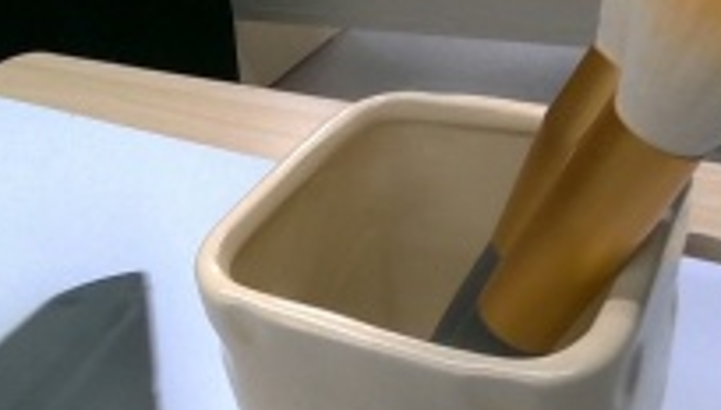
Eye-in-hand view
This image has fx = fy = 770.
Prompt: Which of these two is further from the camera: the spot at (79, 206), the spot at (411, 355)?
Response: The spot at (79, 206).

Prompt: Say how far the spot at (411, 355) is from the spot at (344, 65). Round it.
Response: 185 cm.

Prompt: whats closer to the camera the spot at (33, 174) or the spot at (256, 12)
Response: The spot at (33, 174).

